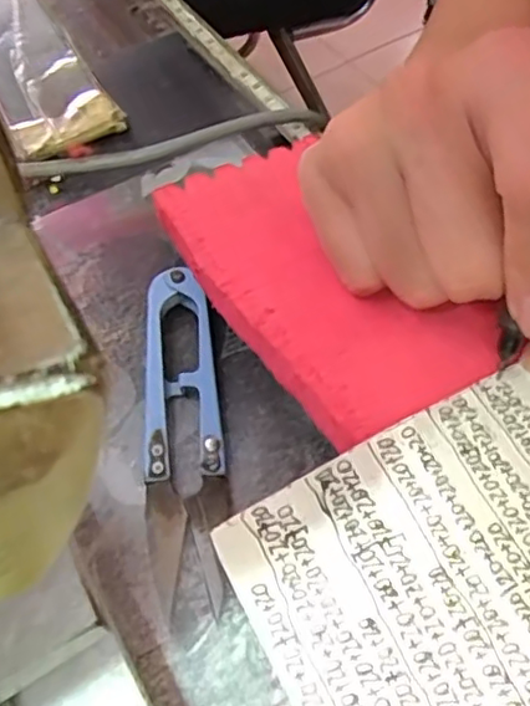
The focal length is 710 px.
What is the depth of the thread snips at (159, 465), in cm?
20.5
